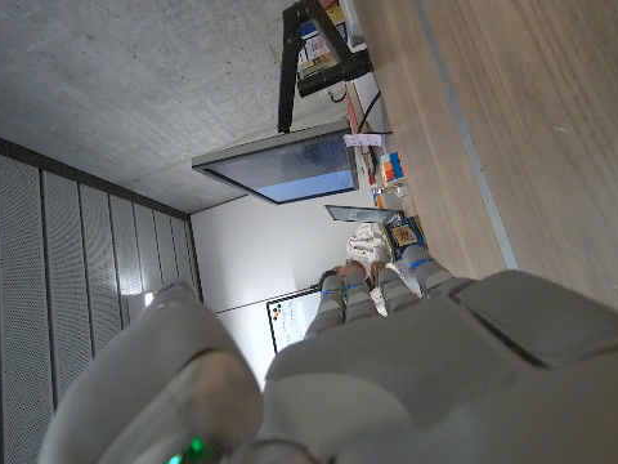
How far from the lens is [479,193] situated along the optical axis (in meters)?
0.28

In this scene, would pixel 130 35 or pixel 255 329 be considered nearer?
pixel 130 35

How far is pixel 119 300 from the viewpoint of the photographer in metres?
1.65

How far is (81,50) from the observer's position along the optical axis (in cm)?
107.4

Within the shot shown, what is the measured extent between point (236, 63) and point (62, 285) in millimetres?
1317

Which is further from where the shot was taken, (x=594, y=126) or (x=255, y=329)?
(x=255, y=329)

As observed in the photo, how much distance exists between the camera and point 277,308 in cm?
219.0

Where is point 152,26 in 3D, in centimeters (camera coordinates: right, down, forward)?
(-58.2, -69.7, 106.5)

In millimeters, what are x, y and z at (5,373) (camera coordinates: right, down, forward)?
(-1214, 519, 1062)

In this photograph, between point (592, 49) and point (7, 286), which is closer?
point (592, 49)

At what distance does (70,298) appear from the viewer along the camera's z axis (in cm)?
138.8

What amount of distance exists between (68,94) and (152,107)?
1.075 feet

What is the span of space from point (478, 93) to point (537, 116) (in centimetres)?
7.0

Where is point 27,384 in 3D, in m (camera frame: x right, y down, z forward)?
(-1.178, 0.588, 1.113)

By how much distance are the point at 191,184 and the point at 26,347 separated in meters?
1.30

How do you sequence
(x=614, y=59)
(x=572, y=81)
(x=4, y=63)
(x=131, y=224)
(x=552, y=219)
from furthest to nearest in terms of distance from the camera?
(x=131, y=224) → (x=4, y=63) → (x=552, y=219) → (x=572, y=81) → (x=614, y=59)

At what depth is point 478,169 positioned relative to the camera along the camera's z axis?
26.9 cm

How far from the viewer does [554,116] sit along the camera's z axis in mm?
169

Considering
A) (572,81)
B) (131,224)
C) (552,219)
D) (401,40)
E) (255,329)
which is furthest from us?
(255,329)

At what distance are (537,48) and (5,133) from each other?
1.96 m

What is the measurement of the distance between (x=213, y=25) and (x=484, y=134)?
1.21 m

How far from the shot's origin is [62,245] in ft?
4.72

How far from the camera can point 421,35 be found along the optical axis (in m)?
0.32
